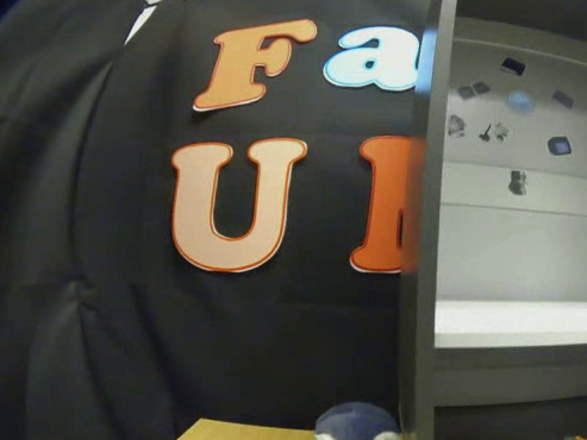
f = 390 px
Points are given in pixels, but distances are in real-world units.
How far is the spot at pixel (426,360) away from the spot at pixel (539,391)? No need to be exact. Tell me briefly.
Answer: 384 mm or so.
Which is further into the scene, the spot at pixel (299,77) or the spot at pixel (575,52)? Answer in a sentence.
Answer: The spot at pixel (299,77) lies farther out.
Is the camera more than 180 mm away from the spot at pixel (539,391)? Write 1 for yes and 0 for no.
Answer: 1
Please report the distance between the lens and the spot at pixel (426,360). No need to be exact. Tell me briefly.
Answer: Roughly 262 mm from the viewpoint.
